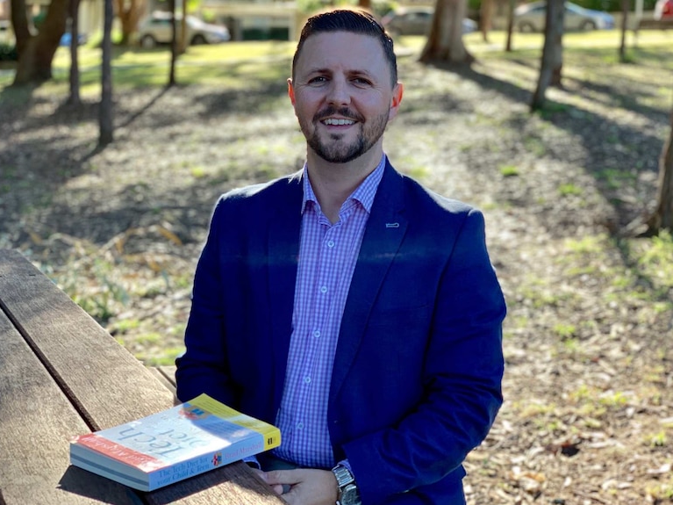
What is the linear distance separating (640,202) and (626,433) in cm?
474

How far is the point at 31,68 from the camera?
2252 centimetres

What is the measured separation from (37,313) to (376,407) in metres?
1.21

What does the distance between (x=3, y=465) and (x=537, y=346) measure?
4529 mm

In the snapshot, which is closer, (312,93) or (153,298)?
(312,93)

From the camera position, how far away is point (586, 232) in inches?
331

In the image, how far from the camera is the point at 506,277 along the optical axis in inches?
293

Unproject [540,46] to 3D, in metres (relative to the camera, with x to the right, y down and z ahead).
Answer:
(5.77, -5.84, 26.72)

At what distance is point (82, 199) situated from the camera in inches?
417

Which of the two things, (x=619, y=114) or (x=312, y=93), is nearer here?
(x=312, y=93)

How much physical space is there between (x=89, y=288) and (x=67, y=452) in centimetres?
509

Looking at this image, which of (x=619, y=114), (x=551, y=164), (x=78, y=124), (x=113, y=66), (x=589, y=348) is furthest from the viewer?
(x=113, y=66)

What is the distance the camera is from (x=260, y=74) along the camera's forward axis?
2145 centimetres

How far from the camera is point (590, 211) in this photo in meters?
8.98

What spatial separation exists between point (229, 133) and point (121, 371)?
12095mm

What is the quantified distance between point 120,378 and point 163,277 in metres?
4.79

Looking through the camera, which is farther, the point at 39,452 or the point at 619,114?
the point at 619,114

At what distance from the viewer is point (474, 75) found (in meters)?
18.6

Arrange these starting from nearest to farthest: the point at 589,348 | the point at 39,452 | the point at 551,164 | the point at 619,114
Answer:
the point at 39,452, the point at 589,348, the point at 551,164, the point at 619,114

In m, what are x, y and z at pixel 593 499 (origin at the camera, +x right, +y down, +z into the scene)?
(1.16, 1.12, 4.26)

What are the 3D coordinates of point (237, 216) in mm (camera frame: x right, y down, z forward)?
(-291, -106, 2783)

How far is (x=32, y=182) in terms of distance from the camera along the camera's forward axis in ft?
38.8

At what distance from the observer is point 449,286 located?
8.29 ft
